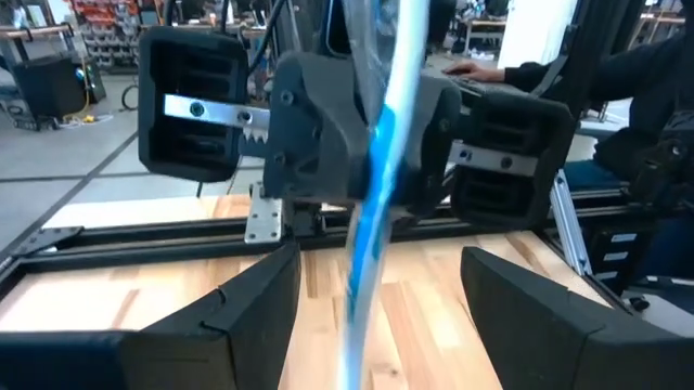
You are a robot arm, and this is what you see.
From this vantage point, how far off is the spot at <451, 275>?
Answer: 49.5 cm.
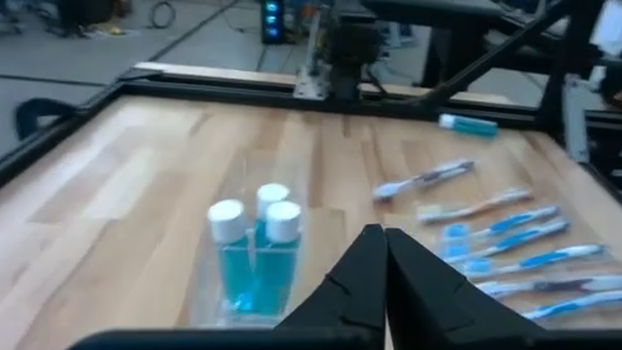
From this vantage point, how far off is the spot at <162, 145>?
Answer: 56.5 cm.
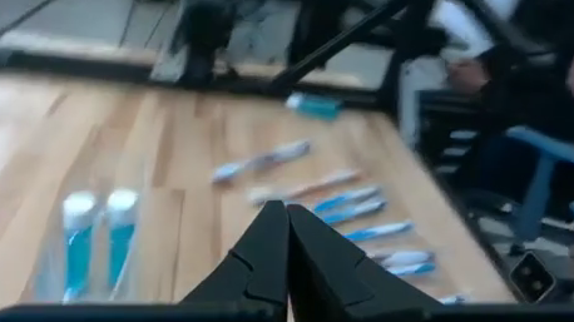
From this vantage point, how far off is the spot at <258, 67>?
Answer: 70.5 cm.
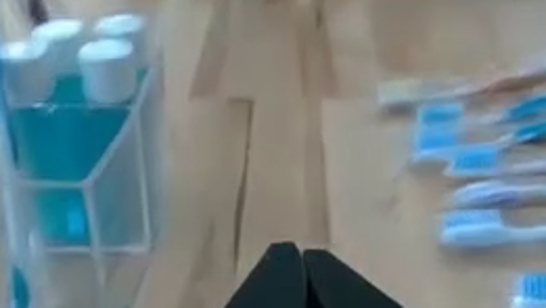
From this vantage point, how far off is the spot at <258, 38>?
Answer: 57.2 cm.
